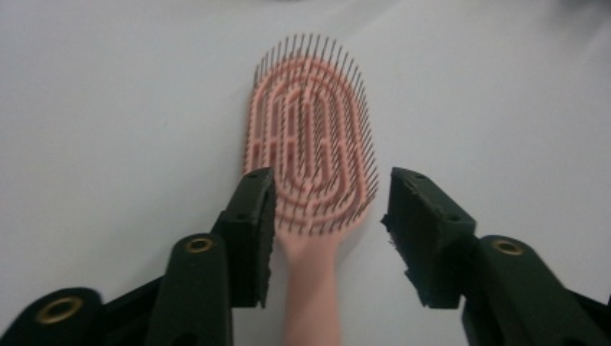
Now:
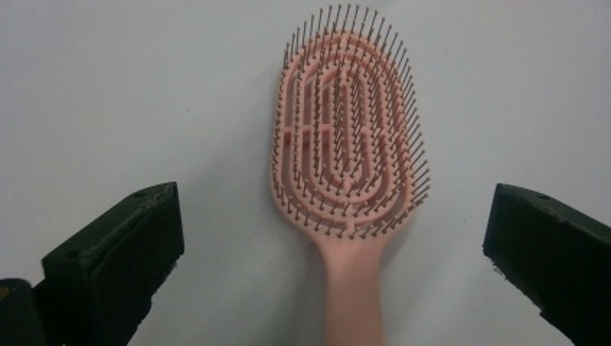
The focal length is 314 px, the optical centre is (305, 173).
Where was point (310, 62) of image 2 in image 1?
[277, 83]
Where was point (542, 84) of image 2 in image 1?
[478, 104]
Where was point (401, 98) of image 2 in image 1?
[357, 114]
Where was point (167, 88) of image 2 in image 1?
[146, 103]
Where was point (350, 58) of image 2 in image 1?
[313, 80]
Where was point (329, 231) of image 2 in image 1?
[290, 228]
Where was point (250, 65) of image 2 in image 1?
[223, 84]
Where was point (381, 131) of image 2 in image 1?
[338, 143]
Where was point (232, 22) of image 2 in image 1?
[208, 45]
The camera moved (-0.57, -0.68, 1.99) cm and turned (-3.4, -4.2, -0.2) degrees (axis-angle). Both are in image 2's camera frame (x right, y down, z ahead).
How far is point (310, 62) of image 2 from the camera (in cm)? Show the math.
Same point in image 1: (277, 83)
Lens distortion: small
With the camera's turn undone = (277, 83) rotated by (3.4, 4.2, 0.2) degrees = (300, 63)
Shift in x = 300 - 310 = -10 px
Pixels from centre = 300 - 305 = -5 px
Depth = (focal length · move right - pixels from centre · move ahead) / shift = (314 · (-0.57) - (-5) · 1.99) / (-10) = (-178.98 - (-9.95)) / (-10) = -169.03 / (-10) = 16.9 cm
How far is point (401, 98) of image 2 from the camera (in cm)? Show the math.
Same point in image 1: (357, 114)
Lens distortion: small
With the camera's turn undone = (357, 114) rotated by (3.4, 4.2, 0.2) degrees = (382, 94)
Shift in x = 382 - 401 = -19 px
Pixels from centre = 382 - 305 = 77 px
Depth = (focal length · move right - pixels from centre · move ahead) / shift = (314 · (-0.57) - 77 · 1.99) / (-19) = (-178.98 - 153.23) / (-19) = -332.21 / (-19) = 17.5 cm
